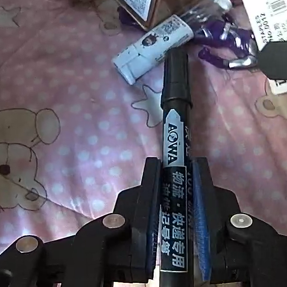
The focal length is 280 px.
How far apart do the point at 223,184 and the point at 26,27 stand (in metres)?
0.159

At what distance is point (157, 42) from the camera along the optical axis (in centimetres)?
15.5

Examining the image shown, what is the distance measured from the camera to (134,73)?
0.154 meters

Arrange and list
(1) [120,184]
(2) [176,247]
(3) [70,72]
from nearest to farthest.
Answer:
(2) [176,247] < (1) [120,184] < (3) [70,72]

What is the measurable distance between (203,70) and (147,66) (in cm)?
3.7

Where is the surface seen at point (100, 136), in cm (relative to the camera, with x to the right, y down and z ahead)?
(-2.2, -0.3, 14.7)

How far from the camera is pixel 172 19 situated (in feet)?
0.513

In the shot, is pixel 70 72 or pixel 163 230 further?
pixel 70 72

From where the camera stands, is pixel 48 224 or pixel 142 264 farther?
pixel 48 224

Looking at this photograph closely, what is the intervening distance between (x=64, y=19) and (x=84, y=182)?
0.111 meters

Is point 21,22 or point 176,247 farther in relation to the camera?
point 21,22

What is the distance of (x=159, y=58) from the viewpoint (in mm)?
155

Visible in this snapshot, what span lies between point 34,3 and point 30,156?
0.116 m

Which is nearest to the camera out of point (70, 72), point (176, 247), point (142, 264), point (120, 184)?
point (142, 264)

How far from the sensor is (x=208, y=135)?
15.2 centimetres

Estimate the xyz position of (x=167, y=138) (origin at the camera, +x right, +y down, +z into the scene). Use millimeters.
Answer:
(11, -2, 128)

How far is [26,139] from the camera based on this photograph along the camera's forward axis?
5.61 inches

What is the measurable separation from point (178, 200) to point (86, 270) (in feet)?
0.187

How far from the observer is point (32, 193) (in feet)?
0.435

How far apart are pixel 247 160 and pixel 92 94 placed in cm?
9.2

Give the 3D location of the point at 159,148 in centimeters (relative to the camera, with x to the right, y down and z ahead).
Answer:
(0.8, 0.3, 14.7)

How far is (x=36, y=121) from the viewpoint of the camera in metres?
0.147

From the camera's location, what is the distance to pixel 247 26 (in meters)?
0.186
